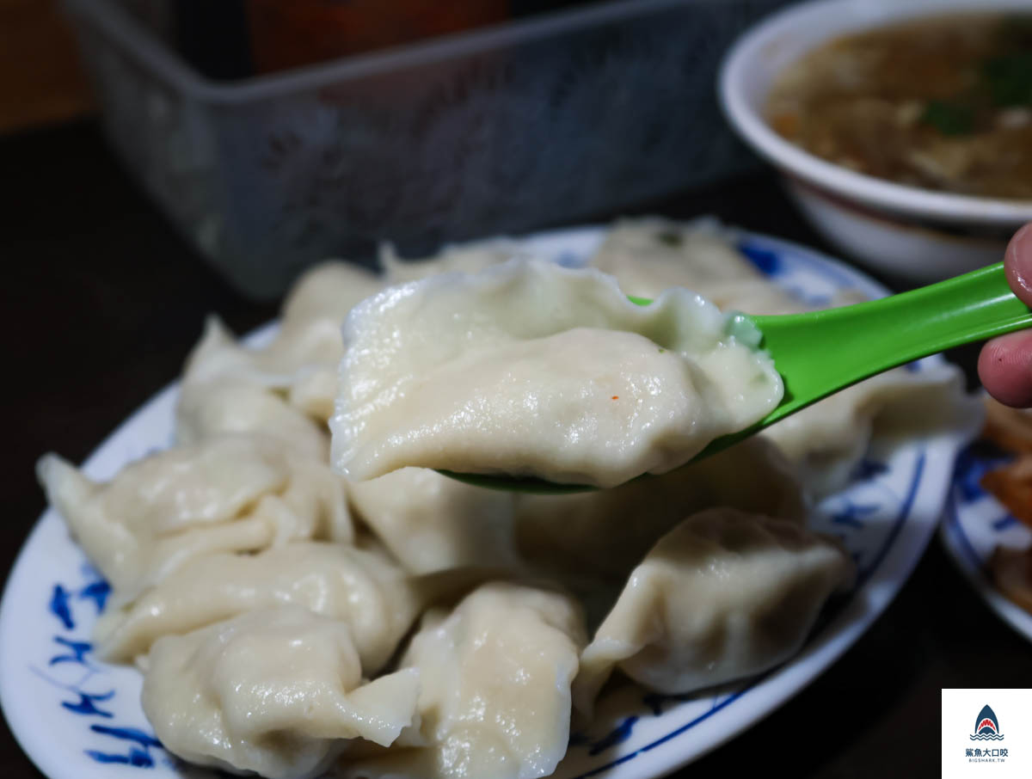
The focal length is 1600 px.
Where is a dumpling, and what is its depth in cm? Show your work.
Location: (541, 377)
Edges: (342, 377), (779, 377)
Size in the image = 779 - 342 = 437 px
Real size ~ 7.2 cm
Distance from the camera = focal length * real size / size in the image = 1600 * 7.2 / 437 = 26.4 cm
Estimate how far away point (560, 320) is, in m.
0.28
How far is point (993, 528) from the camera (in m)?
0.31
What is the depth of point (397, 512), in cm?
30.6
